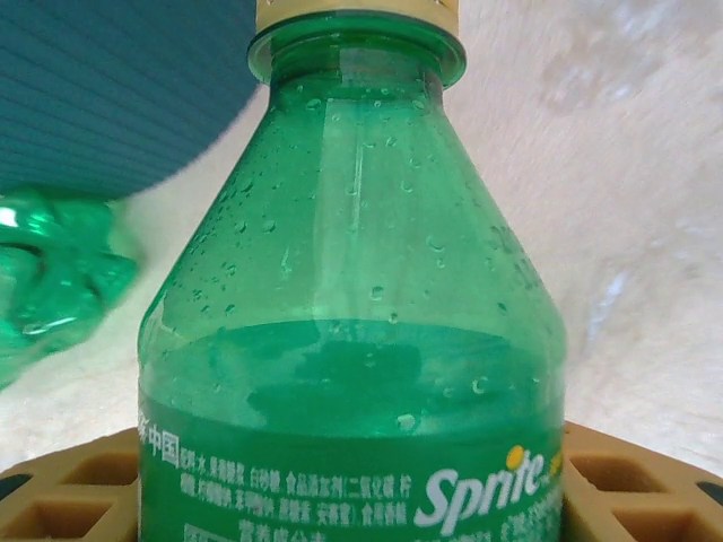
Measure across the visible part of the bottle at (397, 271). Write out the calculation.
Real size ≈ 5.2 cm
Opposite edges: (171, 271), (533, 271)
Apparent size = 533 - 171 = 362 px
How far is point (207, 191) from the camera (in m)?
0.183
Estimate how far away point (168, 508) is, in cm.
5.1
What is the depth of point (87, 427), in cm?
19.1
